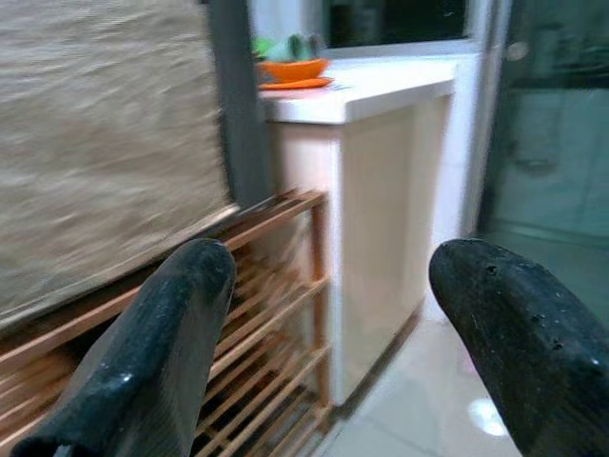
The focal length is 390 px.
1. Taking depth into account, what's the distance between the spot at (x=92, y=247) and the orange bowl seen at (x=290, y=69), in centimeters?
The orange bowl seen at (x=290, y=69) lies at a distance from the spot at (x=92, y=247) of about 67.5 centimeters.
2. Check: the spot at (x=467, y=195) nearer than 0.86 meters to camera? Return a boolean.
False
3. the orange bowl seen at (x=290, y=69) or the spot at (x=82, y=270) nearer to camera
In this photo, of the orange bowl seen at (x=290, y=69) and the spot at (x=82, y=270), the one closer to the camera is the spot at (x=82, y=270).
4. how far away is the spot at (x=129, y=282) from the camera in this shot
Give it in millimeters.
The estimated depth of the spot at (x=129, y=282) from the camera is 436 millimeters.
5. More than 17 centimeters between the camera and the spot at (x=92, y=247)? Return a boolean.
True
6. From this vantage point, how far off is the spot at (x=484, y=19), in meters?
The spot at (x=484, y=19) has a depth from the camera of 0.915 meters.
